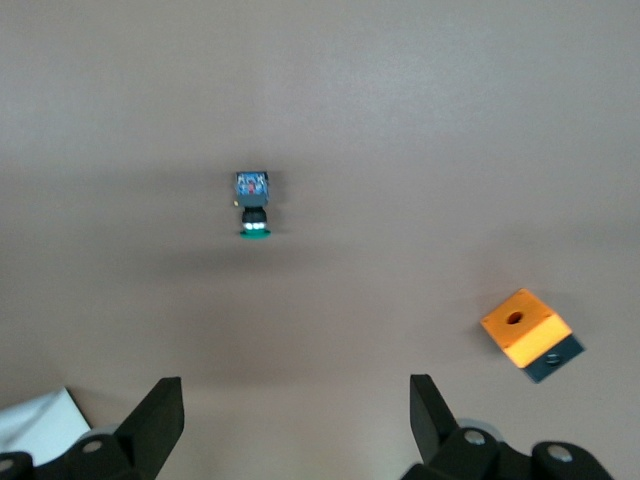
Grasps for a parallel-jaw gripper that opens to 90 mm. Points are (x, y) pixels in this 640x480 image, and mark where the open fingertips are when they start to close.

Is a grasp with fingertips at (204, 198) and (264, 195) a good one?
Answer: No

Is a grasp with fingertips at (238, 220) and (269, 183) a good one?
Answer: No

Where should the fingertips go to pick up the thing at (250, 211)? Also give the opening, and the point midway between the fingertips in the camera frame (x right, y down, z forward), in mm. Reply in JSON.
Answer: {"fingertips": [[229, 202], [278, 202]], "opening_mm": 59, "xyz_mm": [-82, -47, 462]}

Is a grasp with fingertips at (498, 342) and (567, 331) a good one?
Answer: No

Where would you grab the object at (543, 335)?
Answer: [[503, 359], [563, 314]]

